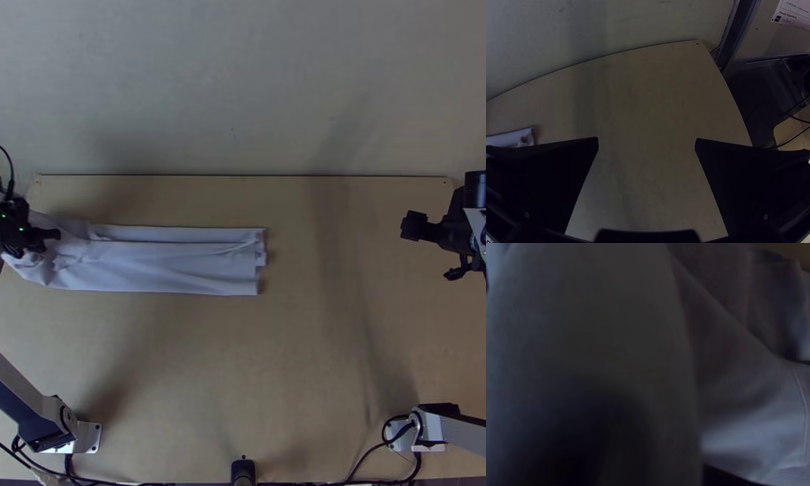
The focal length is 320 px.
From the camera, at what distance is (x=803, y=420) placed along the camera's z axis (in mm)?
138

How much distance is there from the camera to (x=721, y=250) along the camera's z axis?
0.153 meters

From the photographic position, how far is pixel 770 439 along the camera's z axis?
138mm

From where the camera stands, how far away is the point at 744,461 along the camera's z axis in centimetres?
14.2

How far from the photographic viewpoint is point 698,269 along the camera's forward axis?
149 mm

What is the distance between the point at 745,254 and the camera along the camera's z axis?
0.508 feet

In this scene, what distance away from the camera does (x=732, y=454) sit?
0.139 meters

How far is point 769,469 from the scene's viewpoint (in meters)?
0.147

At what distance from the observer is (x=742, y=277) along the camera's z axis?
0.153m
